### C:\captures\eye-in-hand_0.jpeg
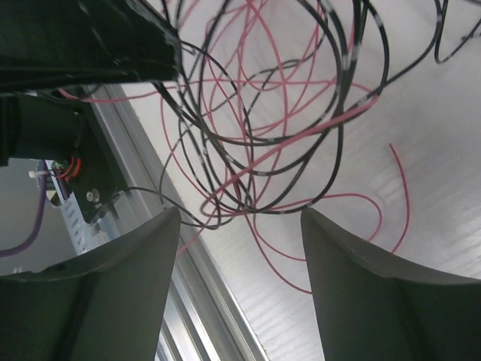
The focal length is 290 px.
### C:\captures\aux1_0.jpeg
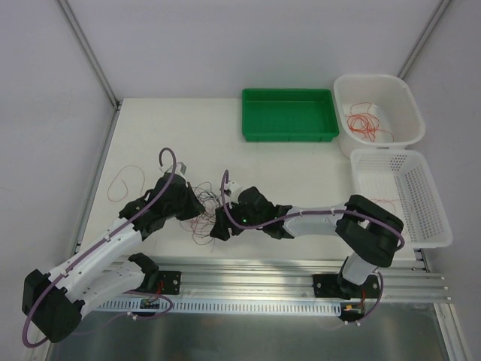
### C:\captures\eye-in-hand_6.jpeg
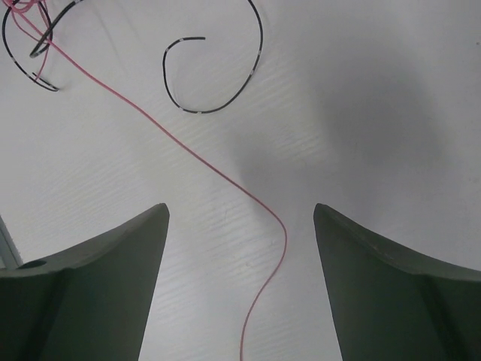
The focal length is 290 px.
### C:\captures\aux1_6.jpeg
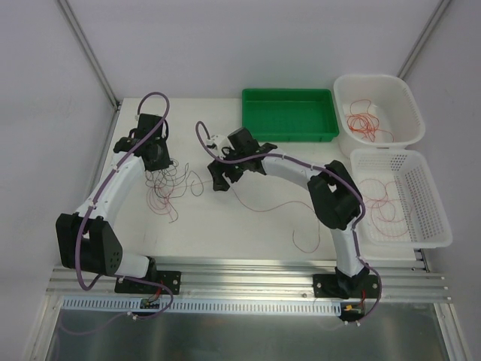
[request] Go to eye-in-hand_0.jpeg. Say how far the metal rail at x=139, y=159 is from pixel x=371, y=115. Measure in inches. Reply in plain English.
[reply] Estimated: 7.9 inches.
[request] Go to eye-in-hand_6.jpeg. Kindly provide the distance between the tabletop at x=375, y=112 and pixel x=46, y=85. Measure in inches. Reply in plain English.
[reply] 10.2 inches or so.
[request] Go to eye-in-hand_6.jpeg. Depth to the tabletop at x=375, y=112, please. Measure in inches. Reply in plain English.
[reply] About 6.9 inches from the camera.
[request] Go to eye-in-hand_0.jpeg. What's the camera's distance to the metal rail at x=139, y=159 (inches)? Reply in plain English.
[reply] Somewhere near 10.6 inches.
